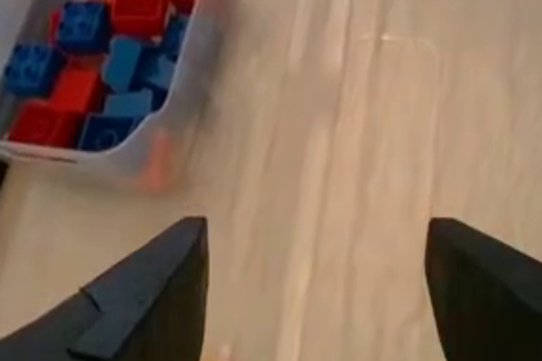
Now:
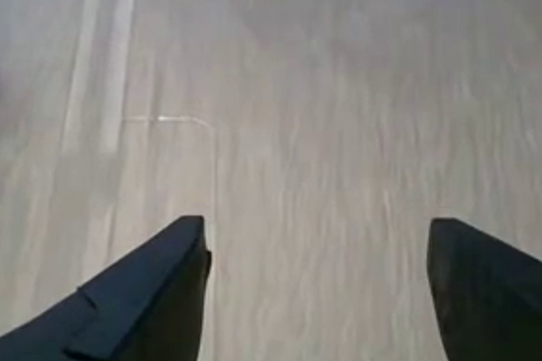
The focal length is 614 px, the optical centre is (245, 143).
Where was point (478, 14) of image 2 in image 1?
out of view
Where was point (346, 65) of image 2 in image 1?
out of view
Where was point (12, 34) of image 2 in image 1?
out of view
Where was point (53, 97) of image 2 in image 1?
[291, 20]
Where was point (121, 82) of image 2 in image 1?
[351, 6]
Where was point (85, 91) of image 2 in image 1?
[319, 15]
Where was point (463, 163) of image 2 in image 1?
out of view
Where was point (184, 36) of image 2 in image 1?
out of view
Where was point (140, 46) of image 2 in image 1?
out of view
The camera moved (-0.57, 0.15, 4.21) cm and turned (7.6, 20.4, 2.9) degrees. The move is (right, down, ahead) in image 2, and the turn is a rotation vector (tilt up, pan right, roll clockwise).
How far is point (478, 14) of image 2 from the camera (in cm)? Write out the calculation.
Same point in image 1: out of view, so can't triangulate
Depth by eye ≈ 41.5 cm
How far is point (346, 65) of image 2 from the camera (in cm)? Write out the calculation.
Same point in image 1: out of view, so can't triangulate
Depth by eye ≈ 38.8 cm
